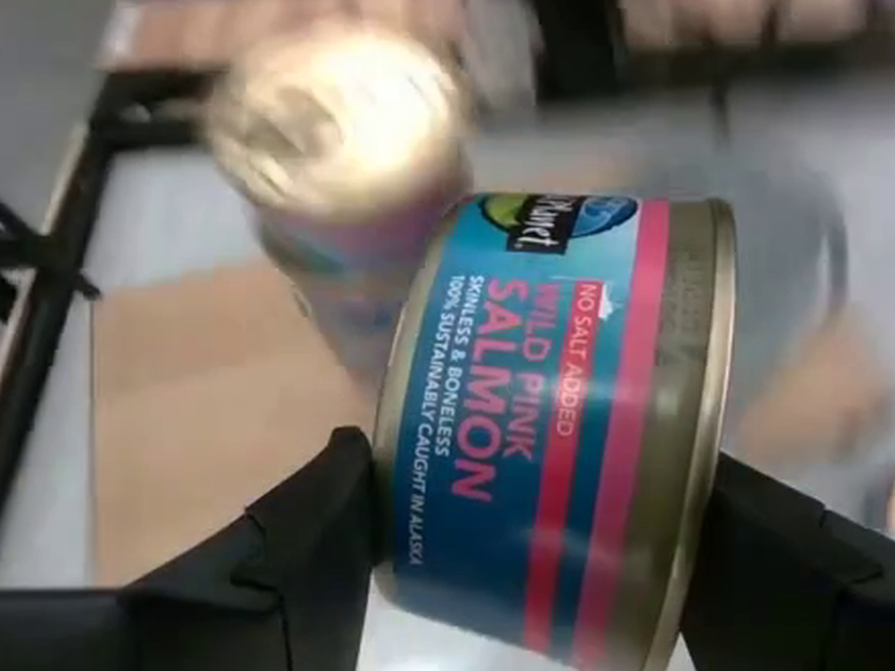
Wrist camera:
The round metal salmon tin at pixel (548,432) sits 3cm from the gripper's fingertips.
